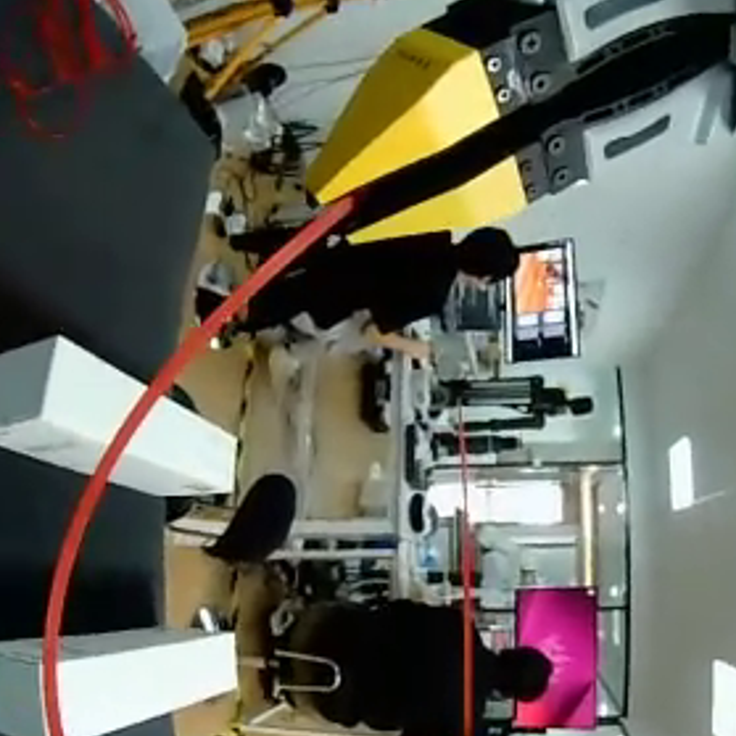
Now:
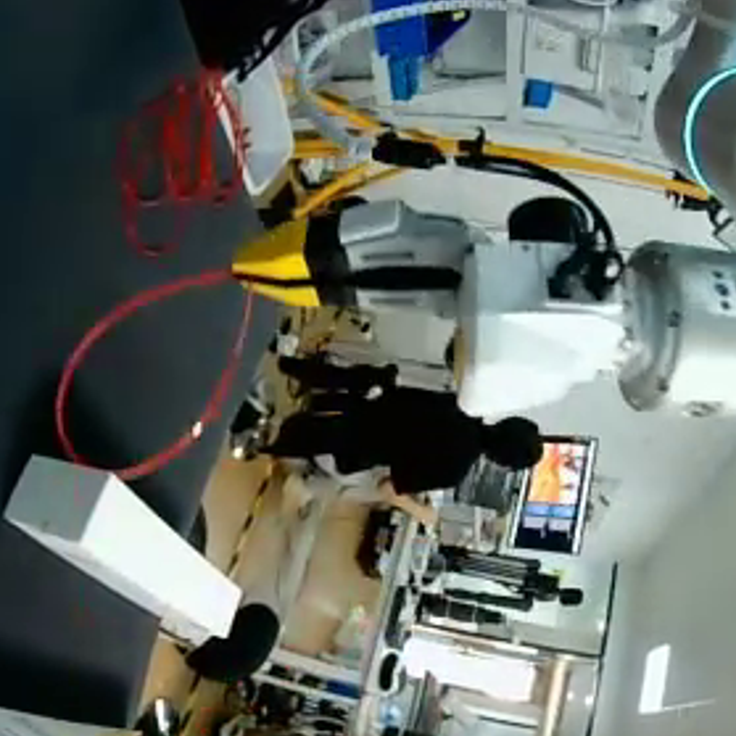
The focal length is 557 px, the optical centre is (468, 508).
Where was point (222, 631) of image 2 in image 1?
[230, 491]
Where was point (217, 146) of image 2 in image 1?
[100, 25]
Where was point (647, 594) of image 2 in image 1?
[656, 392]
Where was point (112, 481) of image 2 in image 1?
[59, 343]
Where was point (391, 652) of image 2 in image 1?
[416, 493]
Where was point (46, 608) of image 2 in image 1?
[35, 519]
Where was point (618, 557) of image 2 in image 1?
[619, 360]
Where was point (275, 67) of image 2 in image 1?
out of view
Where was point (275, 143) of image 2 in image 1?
[167, 38]
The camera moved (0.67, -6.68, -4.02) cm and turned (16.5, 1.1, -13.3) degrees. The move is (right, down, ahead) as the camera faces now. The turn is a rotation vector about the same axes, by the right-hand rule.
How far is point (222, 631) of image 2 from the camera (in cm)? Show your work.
In image 1: (230, 491)
Lens distortion: too large to triangulate
Estimated depth ≈ 57.4 cm
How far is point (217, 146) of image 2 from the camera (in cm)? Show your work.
In image 1: (100, 25)
Lens distortion: too large to triangulate
Estimated depth ≈ 50.1 cm
